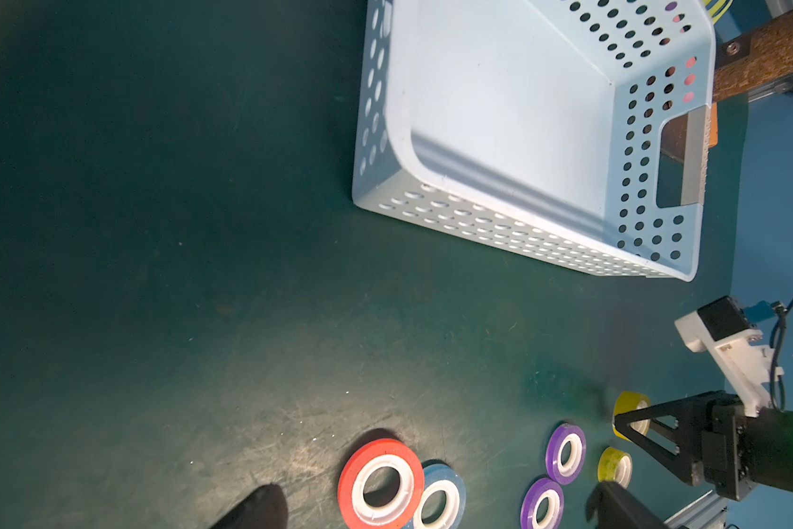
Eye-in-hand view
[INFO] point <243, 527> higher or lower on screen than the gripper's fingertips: lower
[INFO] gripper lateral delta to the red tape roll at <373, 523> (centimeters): left 4.3
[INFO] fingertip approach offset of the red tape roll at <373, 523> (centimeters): 5.4
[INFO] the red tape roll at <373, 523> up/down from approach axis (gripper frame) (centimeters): down 11.6
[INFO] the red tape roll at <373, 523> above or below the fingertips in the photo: below
